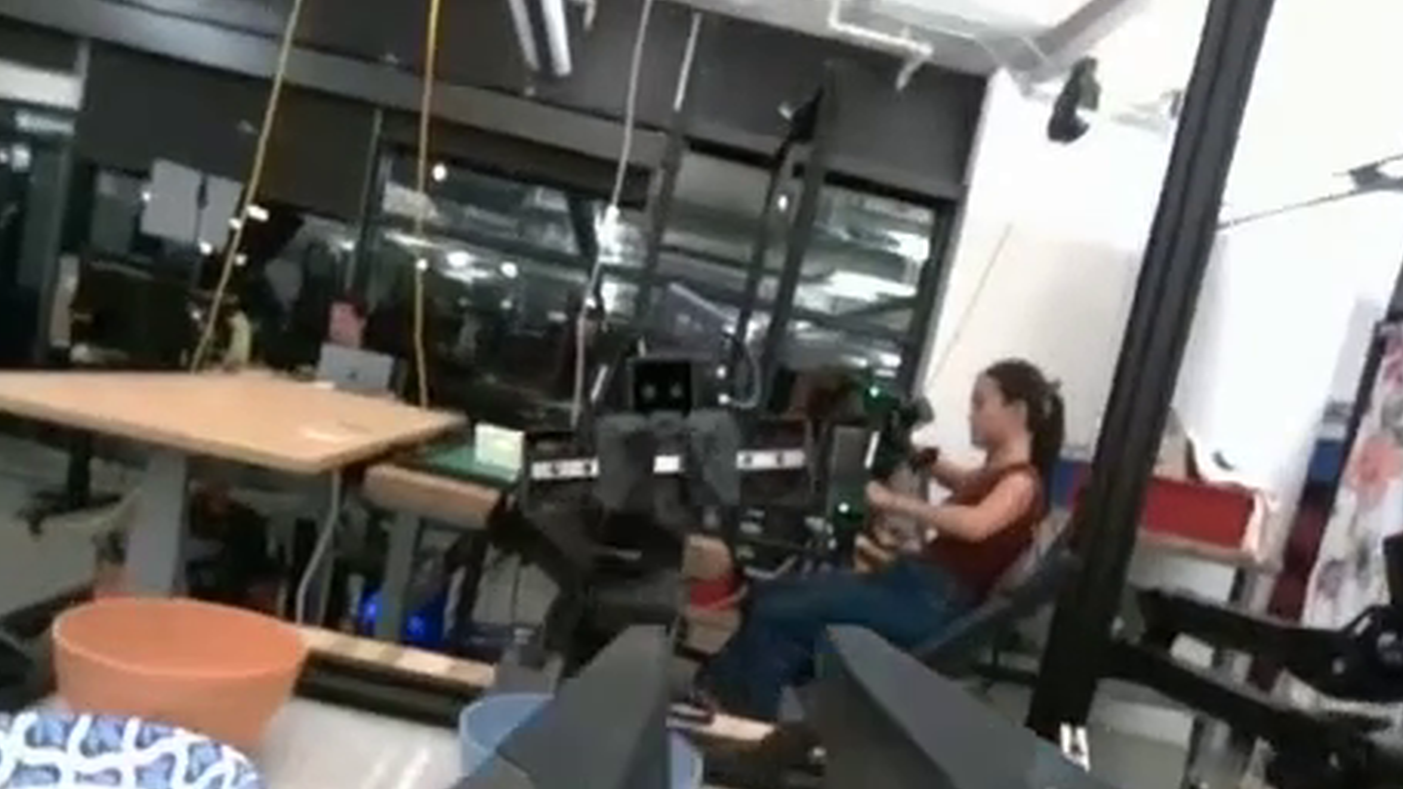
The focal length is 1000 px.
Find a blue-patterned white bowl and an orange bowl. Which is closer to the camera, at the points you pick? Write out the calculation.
Blue-patterned white bowl: pixel (118, 787), depth ≈ 54.7 cm
Orange bowl: pixel (205, 642), depth ≈ 73.8 cm
Comparison: 54.7 < 73.8
Answer: blue-patterned white bowl
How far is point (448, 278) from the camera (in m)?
4.581
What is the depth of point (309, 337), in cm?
443.8
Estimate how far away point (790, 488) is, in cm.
64.6
